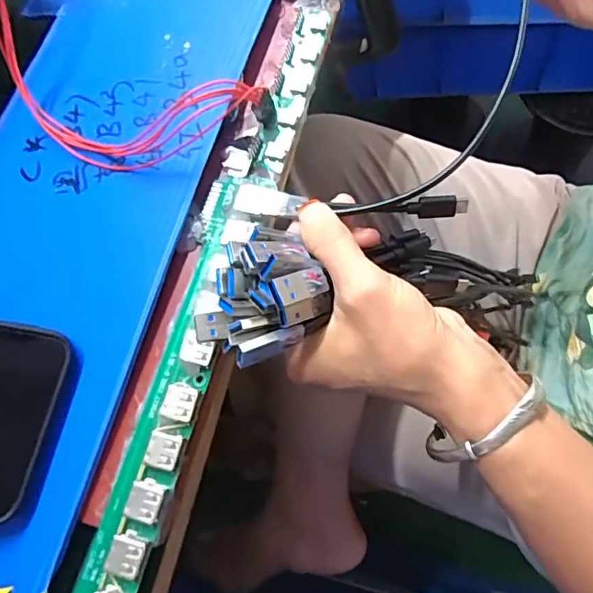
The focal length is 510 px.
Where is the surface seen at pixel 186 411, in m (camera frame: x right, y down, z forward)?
(-0.044, 0.047, 0.231)

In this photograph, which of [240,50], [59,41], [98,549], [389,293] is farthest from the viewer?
[59,41]

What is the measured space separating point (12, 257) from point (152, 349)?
0.09 m

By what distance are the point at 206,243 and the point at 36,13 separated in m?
0.19

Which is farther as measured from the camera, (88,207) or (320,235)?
(88,207)

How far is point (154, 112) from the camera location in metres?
0.27

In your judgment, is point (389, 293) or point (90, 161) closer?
point (389, 293)

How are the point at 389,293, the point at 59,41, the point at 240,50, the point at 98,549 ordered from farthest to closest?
1. the point at 59,41
2. the point at 240,50
3. the point at 98,549
4. the point at 389,293

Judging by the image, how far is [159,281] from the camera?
0.827 feet

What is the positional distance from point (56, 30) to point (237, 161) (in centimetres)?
14.1

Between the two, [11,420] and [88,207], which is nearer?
[11,420]

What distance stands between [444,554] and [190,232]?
0.70 m

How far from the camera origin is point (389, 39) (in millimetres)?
315

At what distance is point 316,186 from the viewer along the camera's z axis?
389 millimetres

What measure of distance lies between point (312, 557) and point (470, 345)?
14.30 inches

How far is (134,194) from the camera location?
26.1cm

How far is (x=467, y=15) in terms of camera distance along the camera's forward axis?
0.56m

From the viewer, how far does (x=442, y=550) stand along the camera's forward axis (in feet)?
2.53

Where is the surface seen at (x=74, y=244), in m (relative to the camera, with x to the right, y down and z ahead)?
(-0.107, -0.028, 0.267)

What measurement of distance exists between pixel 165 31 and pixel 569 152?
0.87m

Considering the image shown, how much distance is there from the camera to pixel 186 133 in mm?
258

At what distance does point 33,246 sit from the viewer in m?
0.27

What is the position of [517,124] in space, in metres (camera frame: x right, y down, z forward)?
(0.439, -0.344, 0.929)
